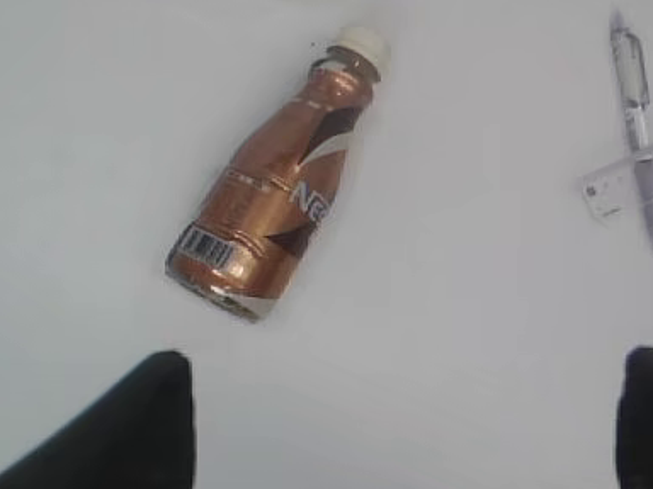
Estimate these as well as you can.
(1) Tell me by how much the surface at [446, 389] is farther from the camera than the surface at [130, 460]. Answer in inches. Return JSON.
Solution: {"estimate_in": 13.9}
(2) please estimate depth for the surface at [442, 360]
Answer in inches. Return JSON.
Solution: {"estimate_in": 17.9}
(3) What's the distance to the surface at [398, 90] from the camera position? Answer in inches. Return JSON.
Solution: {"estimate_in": 18.7}
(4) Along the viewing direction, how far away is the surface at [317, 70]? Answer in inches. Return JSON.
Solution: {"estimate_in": 17.0}
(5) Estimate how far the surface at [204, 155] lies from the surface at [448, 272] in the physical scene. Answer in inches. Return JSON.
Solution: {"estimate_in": 5.8}
